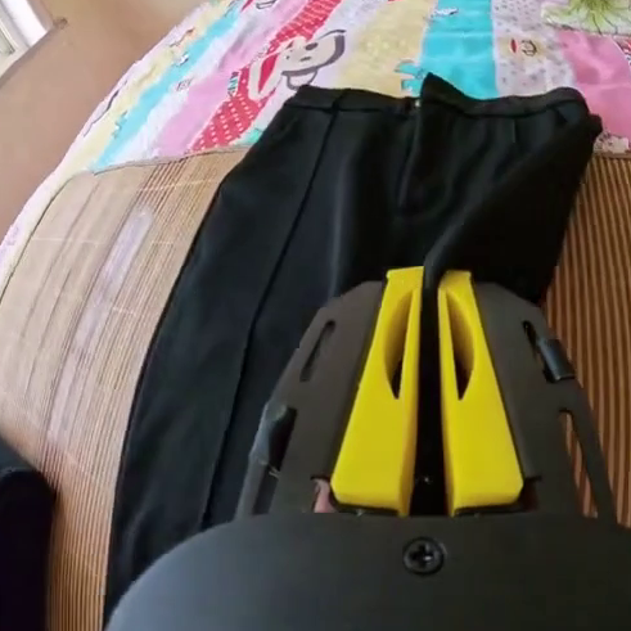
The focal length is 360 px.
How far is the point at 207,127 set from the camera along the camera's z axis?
566 mm

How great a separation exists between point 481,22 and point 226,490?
741 mm

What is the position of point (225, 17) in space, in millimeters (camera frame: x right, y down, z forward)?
(-341, -866, 867)

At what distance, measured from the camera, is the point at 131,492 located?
0.34 m

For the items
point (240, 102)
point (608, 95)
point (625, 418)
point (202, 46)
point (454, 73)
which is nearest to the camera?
point (625, 418)

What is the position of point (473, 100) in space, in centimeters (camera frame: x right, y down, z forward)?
(17.4, -25.6, 34.7)

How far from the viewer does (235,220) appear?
41.0 centimetres

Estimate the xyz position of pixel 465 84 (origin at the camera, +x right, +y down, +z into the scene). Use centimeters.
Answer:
(18.2, -30.7, 38.1)

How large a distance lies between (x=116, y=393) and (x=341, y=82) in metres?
0.52

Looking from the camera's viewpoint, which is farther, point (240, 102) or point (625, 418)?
point (240, 102)

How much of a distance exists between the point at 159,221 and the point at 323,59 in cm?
37.7

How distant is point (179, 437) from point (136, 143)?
23.91 inches

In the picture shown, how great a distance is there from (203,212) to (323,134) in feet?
0.60

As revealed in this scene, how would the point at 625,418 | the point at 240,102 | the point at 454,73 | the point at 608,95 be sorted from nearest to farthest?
the point at 625,418 → the point at 608,95 → the point at 454,73 → the point at 240,102

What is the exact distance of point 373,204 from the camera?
0.33 meters

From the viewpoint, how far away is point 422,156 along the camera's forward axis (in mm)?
333

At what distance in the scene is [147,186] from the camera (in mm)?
560

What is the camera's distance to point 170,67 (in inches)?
32.22

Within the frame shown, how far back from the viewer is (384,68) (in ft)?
1.49

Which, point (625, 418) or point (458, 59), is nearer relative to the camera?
point (625, 418)

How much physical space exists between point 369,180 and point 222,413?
264 mm

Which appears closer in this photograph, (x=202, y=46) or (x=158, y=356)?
(x=158, y=356)

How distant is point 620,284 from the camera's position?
0.22m
